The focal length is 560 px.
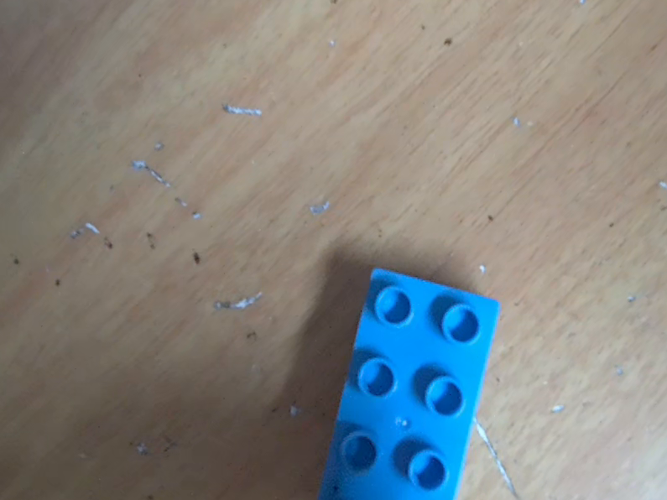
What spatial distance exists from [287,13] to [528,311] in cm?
10.4

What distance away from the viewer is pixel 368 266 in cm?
15.5

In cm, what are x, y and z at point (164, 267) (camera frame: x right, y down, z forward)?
(-4.6, 0.5, 16.2)

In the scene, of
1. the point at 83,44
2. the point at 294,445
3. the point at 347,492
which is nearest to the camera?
the point at 347,492

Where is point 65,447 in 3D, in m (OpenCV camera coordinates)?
(-0.072, 0.051, 0.158)

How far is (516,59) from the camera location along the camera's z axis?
158mm

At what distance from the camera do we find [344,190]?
0.521ft

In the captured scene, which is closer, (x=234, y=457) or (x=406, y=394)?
(x=406, y=394)

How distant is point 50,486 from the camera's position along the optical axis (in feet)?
0.515

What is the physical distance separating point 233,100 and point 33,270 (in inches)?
2.82

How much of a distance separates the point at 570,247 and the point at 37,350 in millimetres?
149

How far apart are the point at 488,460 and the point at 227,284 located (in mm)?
84

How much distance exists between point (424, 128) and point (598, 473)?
99 mm

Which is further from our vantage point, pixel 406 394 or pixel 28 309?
pixel 28 309

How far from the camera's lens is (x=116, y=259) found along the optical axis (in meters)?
0.164

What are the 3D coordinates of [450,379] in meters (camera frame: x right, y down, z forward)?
(0.028, 0.029, 0.128)

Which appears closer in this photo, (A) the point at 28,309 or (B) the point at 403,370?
(B) the point at 403,370

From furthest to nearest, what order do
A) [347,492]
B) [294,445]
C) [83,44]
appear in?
[83,44] → [294,445] → [347,492]

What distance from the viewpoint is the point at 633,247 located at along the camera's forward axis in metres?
0.147

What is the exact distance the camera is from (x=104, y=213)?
166 mm

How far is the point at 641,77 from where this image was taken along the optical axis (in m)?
0.153

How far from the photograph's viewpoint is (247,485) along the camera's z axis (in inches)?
5.92

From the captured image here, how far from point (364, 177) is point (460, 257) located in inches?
1.33
